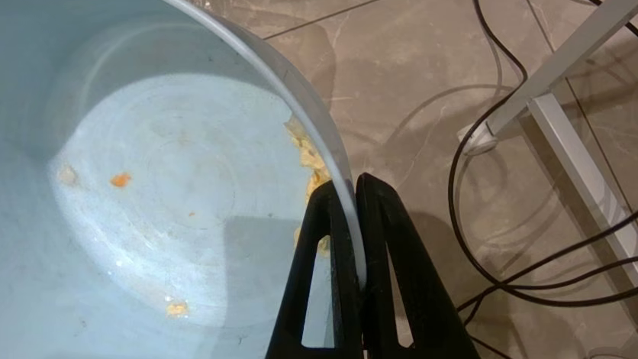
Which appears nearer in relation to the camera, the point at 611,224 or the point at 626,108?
the point at 611,224

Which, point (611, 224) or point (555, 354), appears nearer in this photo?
point (611, 224)

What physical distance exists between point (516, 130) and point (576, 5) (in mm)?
212

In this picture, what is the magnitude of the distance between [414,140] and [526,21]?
24.3cm

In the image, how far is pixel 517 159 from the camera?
66.7 centimetres

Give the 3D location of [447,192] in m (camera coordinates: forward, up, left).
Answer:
(0.659, -0.018, -0.171)

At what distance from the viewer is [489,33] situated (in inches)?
28.04

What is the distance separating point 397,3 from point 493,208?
1.063ft

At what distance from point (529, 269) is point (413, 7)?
0.399 metres

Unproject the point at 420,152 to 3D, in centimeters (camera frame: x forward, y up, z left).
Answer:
(67.2, 3.6, -13.7)

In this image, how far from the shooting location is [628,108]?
68.6cm

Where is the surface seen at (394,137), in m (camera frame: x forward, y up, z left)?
(0.678, 0.056, -0.102)

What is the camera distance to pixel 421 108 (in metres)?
0.688

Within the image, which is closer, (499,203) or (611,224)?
(611,224)

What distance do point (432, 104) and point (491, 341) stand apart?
0.324m

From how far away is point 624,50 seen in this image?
0.705m

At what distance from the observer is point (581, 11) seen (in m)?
0.720

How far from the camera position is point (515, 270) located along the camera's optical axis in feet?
2.073

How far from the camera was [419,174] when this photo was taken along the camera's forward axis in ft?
2.182

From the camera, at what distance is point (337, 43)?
71.3 centimetres

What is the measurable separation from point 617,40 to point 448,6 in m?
0.243
